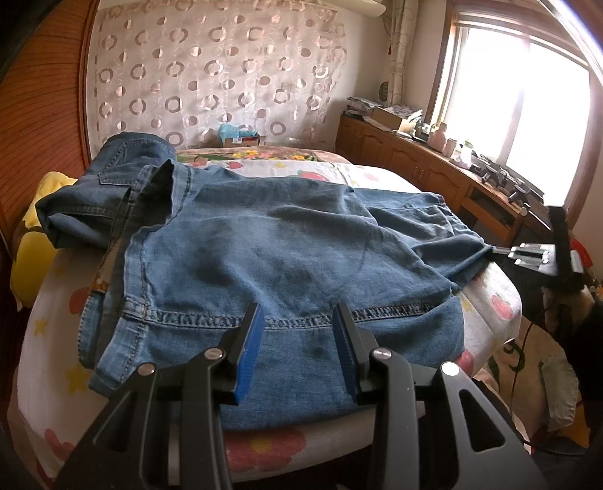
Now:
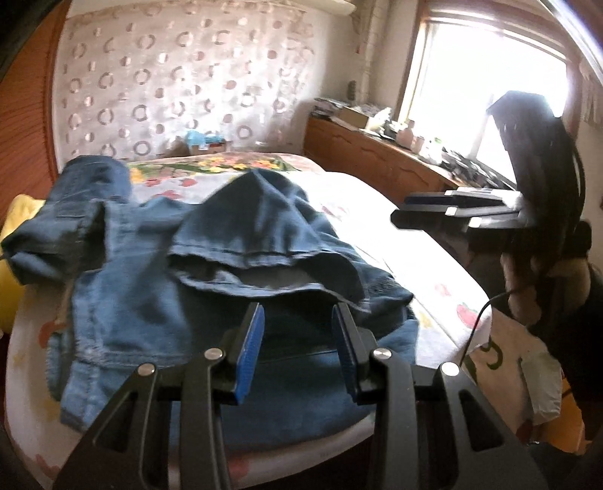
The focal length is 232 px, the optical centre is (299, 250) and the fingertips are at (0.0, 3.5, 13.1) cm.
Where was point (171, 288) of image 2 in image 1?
[234, 253]
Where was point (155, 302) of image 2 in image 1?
[216, 265]
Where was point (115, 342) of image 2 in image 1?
[169, 303]
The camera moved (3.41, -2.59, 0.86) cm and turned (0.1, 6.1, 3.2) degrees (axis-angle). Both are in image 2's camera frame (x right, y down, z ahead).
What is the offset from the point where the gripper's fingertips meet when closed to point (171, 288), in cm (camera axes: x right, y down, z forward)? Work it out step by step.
Match in image 1: (234, 253)
Lens distortion: too large to triangulate
Depth ≈ 17.1 cm
Right of the camera ≈ -10.7 cm
Down from the camera ≈ 3.2 cm
From the fingertips = (right, down, depth) - fingertips = (-10.7, 3.2, 17.1) - (0.0, 3.5, 13.1) = (-10.7, -0.3, 4.0) cm
Would closing now pinch that exact spot? no
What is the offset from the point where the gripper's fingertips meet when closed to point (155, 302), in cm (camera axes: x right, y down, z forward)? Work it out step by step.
Match in image 1: (216, 265)
Lens distortion: too large to triangulate
Depth ≈ 15.8 cm
Right of the camera ≈ -11.7 cm
Down from the camera ≈ 4.2 cm
From the fingertips = (right, down, depth) - fingertips = (-11.7, 4.2, 15.8) - (0.0, 3.5, 13.1) = (-11.7, 0.7, 2.7) cm
Would closing now pinch that exact spot? no
